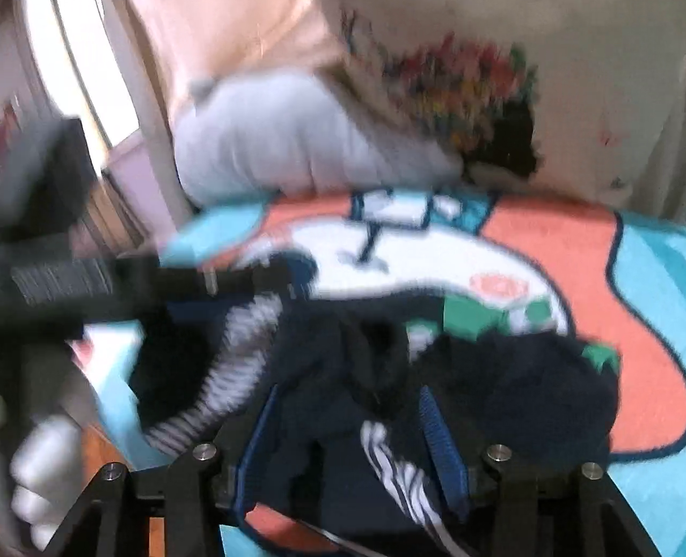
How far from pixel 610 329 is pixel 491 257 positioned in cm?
11.5

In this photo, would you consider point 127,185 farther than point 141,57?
Yes

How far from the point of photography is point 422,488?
0.120 metres

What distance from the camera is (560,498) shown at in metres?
0.054

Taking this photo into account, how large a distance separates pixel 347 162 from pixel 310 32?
20.7cm

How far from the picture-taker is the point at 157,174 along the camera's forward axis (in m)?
0.517

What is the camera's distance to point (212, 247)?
1.337 feet

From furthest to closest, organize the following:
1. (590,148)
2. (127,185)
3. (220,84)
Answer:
(127,185) > (220,84) > (590,148)

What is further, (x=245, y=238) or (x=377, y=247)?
(x=245, y=238)

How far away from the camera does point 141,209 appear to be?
3.897 feet

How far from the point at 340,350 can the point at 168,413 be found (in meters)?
0.123

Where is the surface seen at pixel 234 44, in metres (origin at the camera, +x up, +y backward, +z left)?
(0.342, -0.371, 0.158)

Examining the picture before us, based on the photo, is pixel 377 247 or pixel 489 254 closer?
pixel 489 254

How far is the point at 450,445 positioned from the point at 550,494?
0.103 feet

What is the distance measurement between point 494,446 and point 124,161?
1.378 m

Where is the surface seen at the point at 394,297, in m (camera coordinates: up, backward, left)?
(-0.013, -0.221, -0.035)

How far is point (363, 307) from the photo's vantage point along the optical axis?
218mm

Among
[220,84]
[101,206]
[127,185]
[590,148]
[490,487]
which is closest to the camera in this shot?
[490,487]

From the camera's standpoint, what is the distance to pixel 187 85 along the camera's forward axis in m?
0.362

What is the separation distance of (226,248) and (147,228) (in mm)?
1159

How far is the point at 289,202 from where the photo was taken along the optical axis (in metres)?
0.442

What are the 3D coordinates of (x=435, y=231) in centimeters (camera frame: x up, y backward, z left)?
(4.4, -29.7, -8.6)

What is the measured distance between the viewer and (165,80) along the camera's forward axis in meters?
0.428
